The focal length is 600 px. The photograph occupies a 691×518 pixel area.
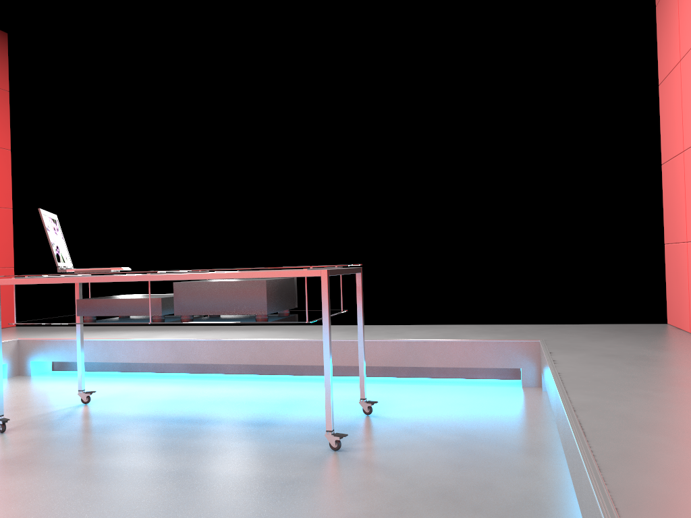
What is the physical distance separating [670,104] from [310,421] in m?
2.76

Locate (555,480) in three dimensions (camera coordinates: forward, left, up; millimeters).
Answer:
(1858, -651, -688)

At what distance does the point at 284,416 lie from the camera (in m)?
2.76

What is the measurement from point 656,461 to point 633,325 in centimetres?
271

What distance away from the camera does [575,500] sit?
5.57 ft

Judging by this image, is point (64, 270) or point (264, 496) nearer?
point (264, 496)

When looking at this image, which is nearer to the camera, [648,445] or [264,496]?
[648,445]

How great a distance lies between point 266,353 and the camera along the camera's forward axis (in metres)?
3.61

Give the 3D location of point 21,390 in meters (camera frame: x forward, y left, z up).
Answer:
(3.58, 1.94, -0.79)

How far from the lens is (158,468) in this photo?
6.86 feet

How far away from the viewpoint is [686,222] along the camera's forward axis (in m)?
3.28

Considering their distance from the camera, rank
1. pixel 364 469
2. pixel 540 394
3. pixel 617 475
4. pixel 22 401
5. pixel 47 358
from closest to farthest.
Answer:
1. pixel 617 475
2. pixel 364 469
3. pixel 540 394
4. pixel 22 401
5. pixel 47 358

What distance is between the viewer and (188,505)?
1.76 meters

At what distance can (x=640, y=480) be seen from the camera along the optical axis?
1.17 metres

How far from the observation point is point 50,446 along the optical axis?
240cm

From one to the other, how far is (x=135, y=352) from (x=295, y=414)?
5.07 ft

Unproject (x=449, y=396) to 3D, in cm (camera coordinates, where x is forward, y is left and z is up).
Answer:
(304, -53, -70)

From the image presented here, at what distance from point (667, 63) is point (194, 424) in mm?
3329

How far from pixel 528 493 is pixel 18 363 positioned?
142 inches

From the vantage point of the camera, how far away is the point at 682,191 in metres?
3.33

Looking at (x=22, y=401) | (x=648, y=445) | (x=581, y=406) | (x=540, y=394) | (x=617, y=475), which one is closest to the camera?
(x=617, y=475)

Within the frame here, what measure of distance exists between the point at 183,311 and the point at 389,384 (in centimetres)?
135

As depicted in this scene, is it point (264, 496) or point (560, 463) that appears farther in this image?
point (560, 463)
